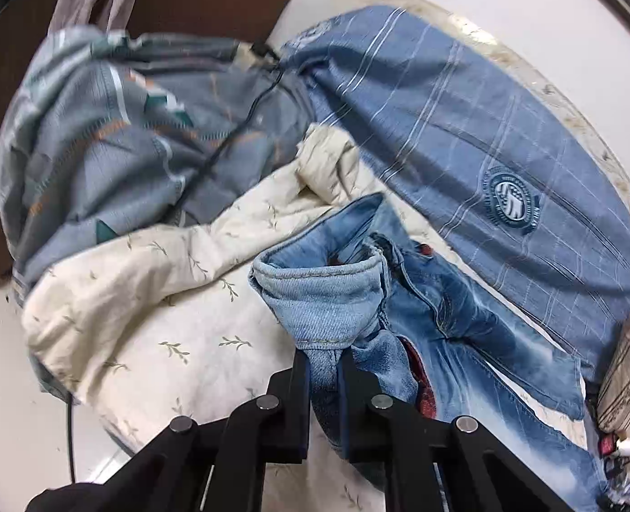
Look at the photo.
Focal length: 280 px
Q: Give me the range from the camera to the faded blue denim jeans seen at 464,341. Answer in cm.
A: 29.8 cm
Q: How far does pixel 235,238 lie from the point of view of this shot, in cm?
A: 26.9 cm
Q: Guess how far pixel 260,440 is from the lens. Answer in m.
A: 0.061 m
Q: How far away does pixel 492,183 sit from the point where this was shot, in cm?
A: 46.0 cm
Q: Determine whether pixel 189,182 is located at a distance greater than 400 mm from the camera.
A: no
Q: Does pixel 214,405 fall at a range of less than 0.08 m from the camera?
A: no
